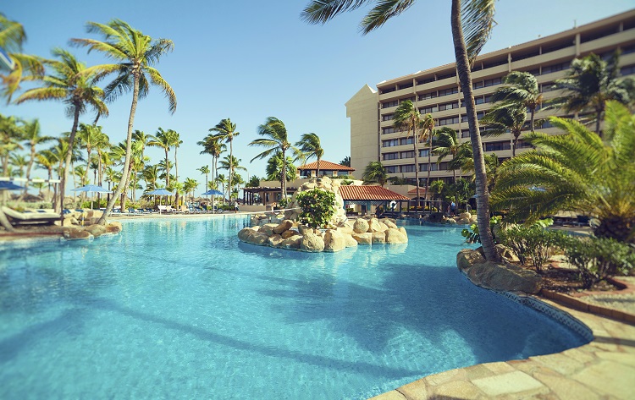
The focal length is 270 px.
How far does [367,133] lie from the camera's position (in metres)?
56.7

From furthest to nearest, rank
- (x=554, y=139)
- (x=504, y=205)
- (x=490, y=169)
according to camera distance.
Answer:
1. (x=490, y=169)
2. (x=504, y=205)
3. (x=554, y=139)

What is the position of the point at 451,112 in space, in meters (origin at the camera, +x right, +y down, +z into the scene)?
(23.18, -15.21, 45.78)

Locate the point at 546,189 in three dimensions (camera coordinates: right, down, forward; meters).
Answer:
(6.34, -0.28, 7.33)

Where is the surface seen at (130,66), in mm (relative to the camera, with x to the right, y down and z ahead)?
(-11423, -8185, 16219)

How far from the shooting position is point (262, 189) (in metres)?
42.1

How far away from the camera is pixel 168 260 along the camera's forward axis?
39.8 ft

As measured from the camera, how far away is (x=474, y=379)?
363 centimetres

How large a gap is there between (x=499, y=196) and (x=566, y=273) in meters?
2.72

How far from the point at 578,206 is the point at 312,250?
37.0 feet

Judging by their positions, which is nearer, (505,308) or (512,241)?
(505,308)

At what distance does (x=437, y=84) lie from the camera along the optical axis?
46812mm

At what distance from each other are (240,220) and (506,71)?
1621 inches

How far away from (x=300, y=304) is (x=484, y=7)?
34.4ft

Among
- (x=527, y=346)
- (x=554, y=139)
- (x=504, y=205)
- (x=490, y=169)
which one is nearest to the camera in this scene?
(x=527, y=346)

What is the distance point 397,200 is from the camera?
27422 mm

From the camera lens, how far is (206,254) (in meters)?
14.1

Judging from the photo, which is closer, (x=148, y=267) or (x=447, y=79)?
(x=148, y=267)

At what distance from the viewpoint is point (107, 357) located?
15.3ft

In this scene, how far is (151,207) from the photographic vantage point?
39625mm

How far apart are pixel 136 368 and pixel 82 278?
1.82m

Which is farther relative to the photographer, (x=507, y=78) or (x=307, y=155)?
(x=307, y=155)

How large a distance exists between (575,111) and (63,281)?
7249mm
